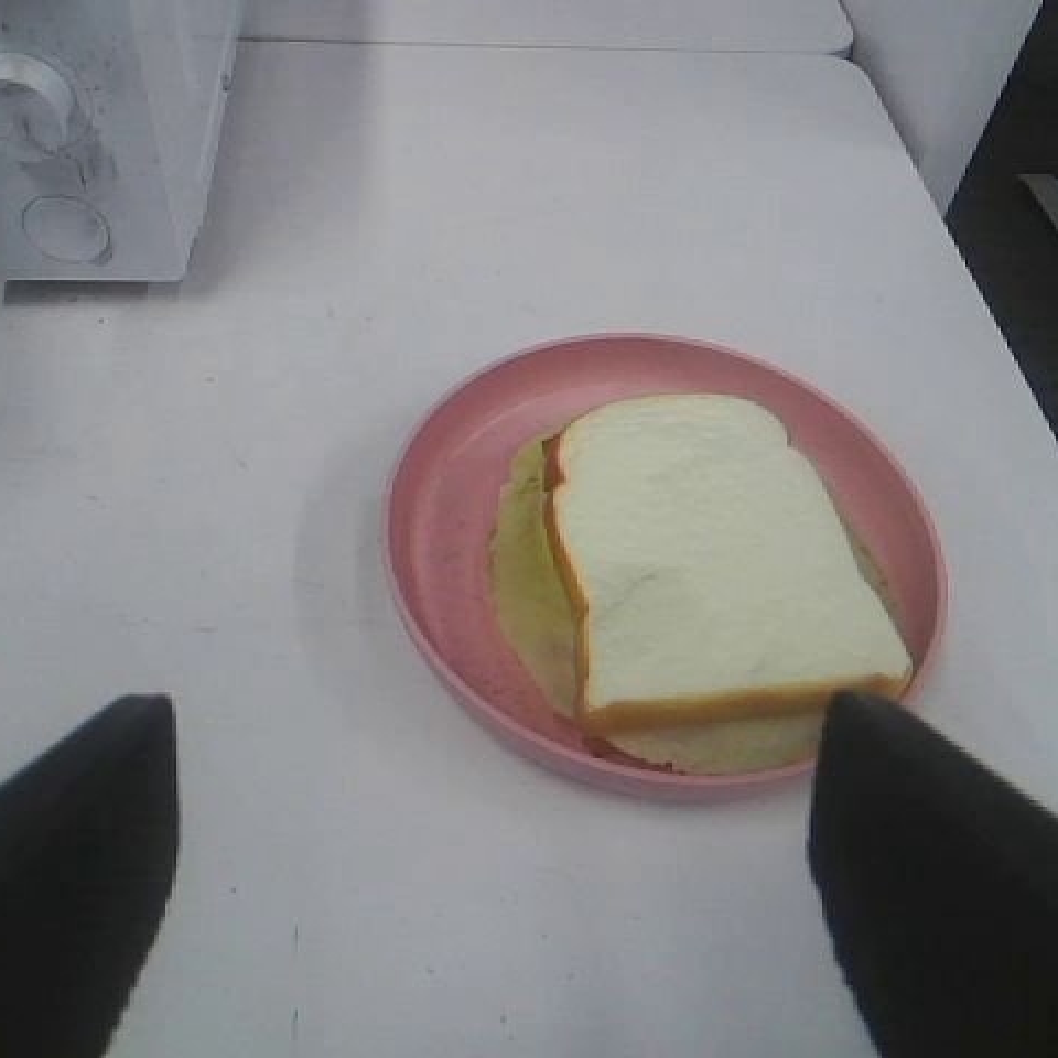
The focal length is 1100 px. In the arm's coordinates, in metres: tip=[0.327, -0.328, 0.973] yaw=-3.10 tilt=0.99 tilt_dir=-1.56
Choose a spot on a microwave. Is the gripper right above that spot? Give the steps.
Microwave: at (47, 131)
Going straight down, the gripper lands: below the picture
Error right in the picture ≈ -0.159 m
Error up in the picture ≈ 0.317 m
Picture right, in the arm's axes = (cos(yaw), sin(yaw)) = (cos(-3.10), sin(-3.10)) = (-0.999, -0.042)
Picture up, in the arm's axes = (-sin(yaw), cos(yaw)) = (0.042, -0.999)
Move = error right × picture right + error up × picture up = -0.159 × (-0.999, -0.042) + 0.317 × (0.042, -0.999) = (0.172, -0.310) m
New position = tip + move = (0.327, -0.328) + (0.172, -0.310) = (0.499, -0.638) m
Length of the move = √(0.172² + (-0.310)²) = 0.355 m
Lined up (within 0.02 m)? 0.355 ≥ 0.02, so no
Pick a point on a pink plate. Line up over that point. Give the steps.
Pink plate: at (452, 463)
Going straight down, the gripper lands: below the picture
Error right in the picture ≈ -0.001 m
Error up in the picture ≈ 0.226 m
Picture right, in the arm's axes = (cos(yaw), sin(yaw)) = (cos(-3.10), sin(-3.10)) = (-0.999, -0.042)
Picture up, in the arm's axes = (-sin(yaw), cos(yaw)) = (0.042, -0.999)
Move = error right × picture right + error up × picture up = -0.001 × (-0.999, -0.042) + 0.226 × (0.042, -0.999) = (0.010, -0.226) m
New position = tip + move = (0.327, -0.328) + (0.010, -0.226) = (0.337, -0.554) m
Length of the move = √(0.010² + (-0.226)²) = 0.226 m
Lined up to begin with (within 0.02 m)? 0.226 ≥ 0.02, so no
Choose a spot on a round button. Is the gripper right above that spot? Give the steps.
Round button: at (67, 230)
Going straight down, the gripper lands: below the picture
Error right in the picture ≈ -0.169 m
Error up in the picture ≈ 0.329 m
Picture right, in the arm's axes = (cos(yaw), sin(yaw)) = (cos(-3.10), sin(-3.10)) = (-0.999, -0.042)
Picture up, in the arm's axes = (-sin(yaw), cos(yaw)) = (0.042, -0.999)
Move = error right × picture right + error up × picture up = -0.169 × (-0.999, -0.042) + 0.329 × (0.042, -0.999) = (0.183, -0.322) m
New position = tip + move = (0.327, -0.328) + (0.183, -0.322) = (0.510, -0.650) m
Length of the move = √(0.183² + (-0.322)²) = 0.370 m
Lined up (within 0.02 m)? 0.370 ≥ 0.02, so no
